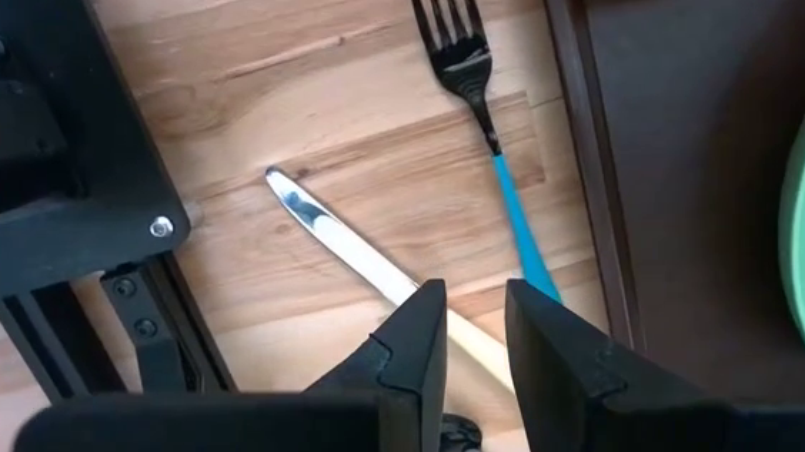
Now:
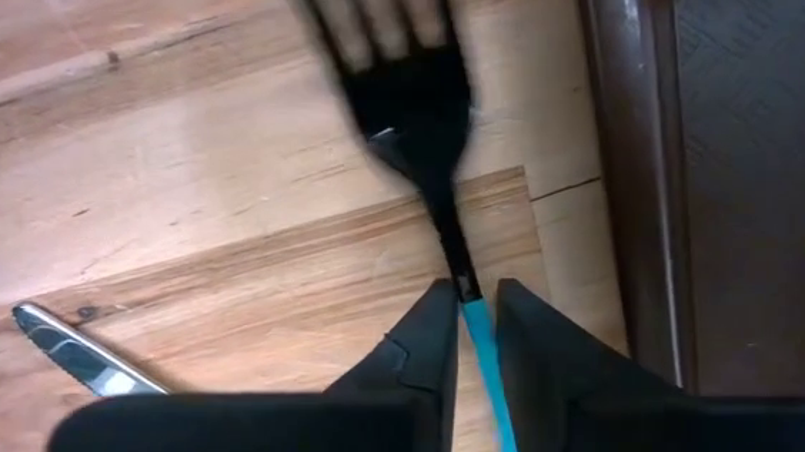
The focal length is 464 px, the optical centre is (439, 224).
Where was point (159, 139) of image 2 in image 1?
[356, 77]
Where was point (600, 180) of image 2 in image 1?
[562, 99]
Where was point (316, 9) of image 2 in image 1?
[435, 18]
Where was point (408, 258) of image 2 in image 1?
[469, 139]
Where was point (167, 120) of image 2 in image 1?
[361, 68]
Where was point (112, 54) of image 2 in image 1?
[341, 37]
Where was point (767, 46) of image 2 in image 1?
[628, 34]
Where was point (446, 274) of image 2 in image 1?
[487, 149]
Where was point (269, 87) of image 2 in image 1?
[410, 53]
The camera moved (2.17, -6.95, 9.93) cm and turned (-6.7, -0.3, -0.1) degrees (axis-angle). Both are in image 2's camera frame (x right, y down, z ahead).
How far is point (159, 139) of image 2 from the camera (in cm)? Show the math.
Match in image 1: (356, 77)
Lens distortion: small
With the camera's turn undone = (356, 77) rotated by (6.7, 0.3, 0.1) degrees = (355, 15)
Disparity in x = 355 - 159 = 196 px
Pixels from centre = 355 - 439 = -84 px
Depth = (focal length × move right - pixels from centre × move ahead) / disparity = (464 × 2.17 - (-84) × 9.93) / 196 = (1006.88 - (-834.12)) / 196 = 1841 / 196 = 9.4 cm
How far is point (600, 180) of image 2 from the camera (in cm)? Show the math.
Match in image 1: (562, 99)
Lens distortion: small
With the camera's turn undone = (562, 99) rotated by (6.7, 0.3, 0.1) degrees = (570, 39)
Disparity in y = 39 - 180 = -141 px
Pixels from centre = 39 - 224 = -185 px
Depth = (focal length × move down - pixels from centre × move ahead) / disparity = (464 × (-6.95) - (-185) × 9.93) / (-141) = (-3224.8 - (-1837.05)) / (-141) = -1387.75 / (-141) = 9.8 cm
